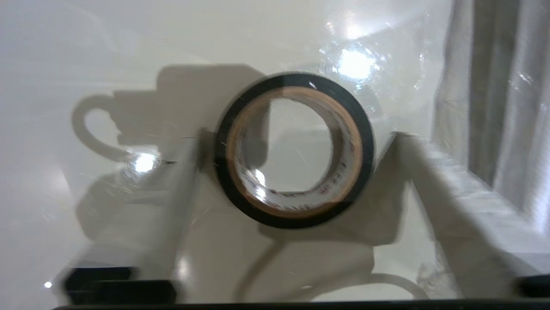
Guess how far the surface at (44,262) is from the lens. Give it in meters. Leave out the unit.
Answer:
0.154
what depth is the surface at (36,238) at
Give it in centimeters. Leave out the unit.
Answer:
15.4
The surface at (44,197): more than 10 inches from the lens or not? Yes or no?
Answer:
No.
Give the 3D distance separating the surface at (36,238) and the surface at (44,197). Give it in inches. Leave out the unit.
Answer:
0.9
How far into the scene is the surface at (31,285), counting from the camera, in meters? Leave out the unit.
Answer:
0.155
